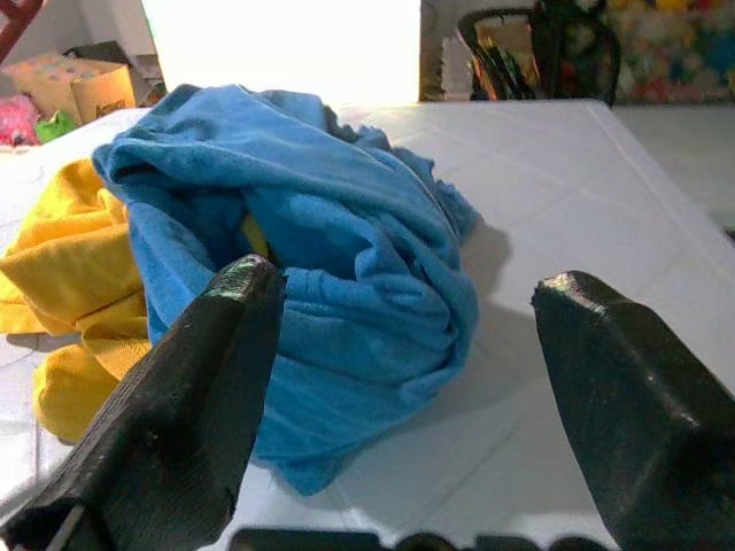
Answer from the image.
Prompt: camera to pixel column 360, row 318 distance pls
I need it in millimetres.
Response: 163 mm

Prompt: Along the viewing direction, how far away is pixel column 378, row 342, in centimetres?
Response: 16.4 cm

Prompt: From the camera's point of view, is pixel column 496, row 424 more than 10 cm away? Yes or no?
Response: Yes

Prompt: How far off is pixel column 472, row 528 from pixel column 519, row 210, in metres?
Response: 0.284 m

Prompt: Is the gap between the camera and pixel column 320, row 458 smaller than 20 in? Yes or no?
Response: Yes

